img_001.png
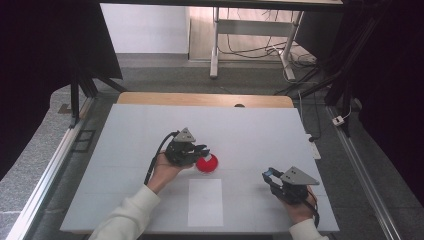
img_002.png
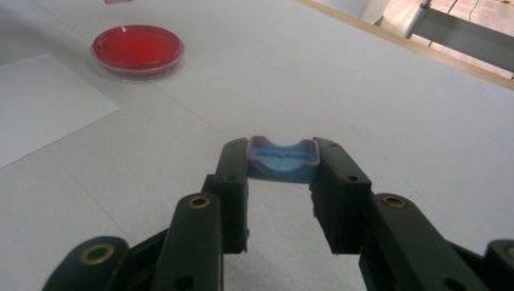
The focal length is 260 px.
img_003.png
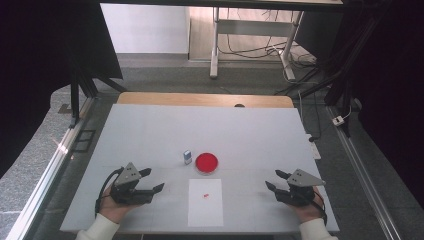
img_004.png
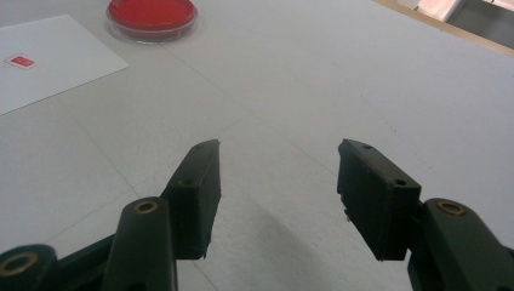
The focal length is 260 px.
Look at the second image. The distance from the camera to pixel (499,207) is 189 millimetres.
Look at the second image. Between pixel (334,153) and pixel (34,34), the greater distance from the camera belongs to pixel (34,34).
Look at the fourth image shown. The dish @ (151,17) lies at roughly 234 millimetres from the camera.
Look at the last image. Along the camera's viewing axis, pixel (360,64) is 249 millimetres out.
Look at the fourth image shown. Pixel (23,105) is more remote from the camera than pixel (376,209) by 91 millimetres.
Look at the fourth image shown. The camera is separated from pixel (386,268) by 129 millimetres.
